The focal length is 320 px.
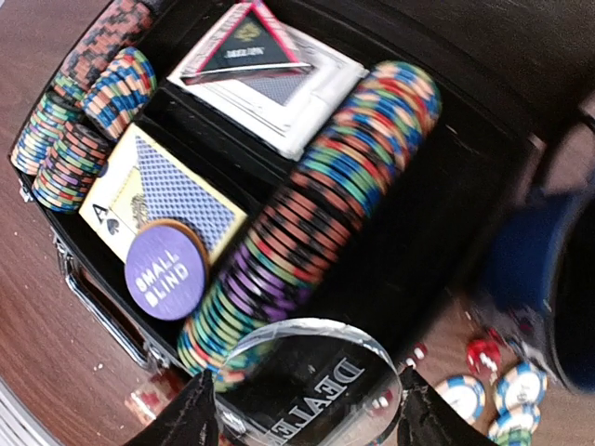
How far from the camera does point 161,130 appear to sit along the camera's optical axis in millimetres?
165

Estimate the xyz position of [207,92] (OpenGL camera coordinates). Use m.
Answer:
(-0.050, 0.069, -0.154)

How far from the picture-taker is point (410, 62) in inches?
5.36

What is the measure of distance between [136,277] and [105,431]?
0.529ft

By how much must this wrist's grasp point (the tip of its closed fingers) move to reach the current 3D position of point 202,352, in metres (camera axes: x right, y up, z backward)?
(-0.047, -0.006, -0.039)

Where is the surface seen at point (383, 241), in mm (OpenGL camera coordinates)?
(43, -11, -162)

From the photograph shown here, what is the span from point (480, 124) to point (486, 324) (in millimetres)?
106

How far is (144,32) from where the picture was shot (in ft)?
0.554

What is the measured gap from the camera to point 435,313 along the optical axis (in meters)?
0.132

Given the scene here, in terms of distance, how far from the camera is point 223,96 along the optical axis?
152 millimetres

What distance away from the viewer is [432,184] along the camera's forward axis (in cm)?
16.0

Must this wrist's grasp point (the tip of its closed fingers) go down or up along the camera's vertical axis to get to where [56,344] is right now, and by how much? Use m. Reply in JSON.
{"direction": "down", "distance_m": 0.045}

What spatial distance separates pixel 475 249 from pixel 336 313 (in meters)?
0.079

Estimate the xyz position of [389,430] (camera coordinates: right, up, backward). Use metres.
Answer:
(0.026, -0.062, -0.076)

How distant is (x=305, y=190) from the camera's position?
0.439 ft

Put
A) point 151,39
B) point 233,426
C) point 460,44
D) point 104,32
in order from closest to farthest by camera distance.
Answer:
point 233,426 < point 460,44 < point 104,32 < point 151,39

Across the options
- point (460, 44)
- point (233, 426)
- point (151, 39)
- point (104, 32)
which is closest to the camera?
point (233, 426)

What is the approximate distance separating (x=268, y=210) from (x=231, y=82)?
0.072 meters

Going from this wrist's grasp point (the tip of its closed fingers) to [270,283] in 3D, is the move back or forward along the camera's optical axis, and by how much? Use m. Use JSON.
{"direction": "forward", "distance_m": 0.037}

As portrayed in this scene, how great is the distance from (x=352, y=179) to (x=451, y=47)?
0.092 metres

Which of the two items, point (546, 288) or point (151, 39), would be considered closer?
point (546, 288)

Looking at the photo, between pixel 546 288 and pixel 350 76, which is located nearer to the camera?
pixel 546 288

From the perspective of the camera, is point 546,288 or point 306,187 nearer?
point 546,288

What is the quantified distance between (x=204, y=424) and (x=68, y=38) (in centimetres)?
33.3

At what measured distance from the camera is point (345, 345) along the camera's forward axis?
8.5 centimetres

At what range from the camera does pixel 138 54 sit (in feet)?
0.496

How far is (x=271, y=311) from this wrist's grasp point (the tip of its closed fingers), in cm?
4.4
